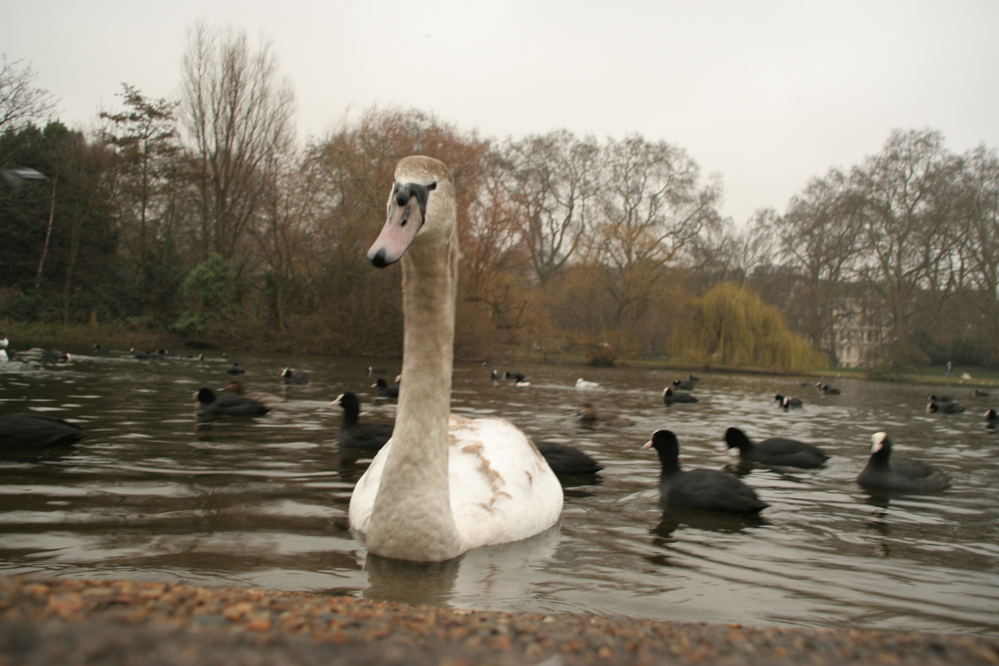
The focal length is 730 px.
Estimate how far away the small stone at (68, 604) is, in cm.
130.2
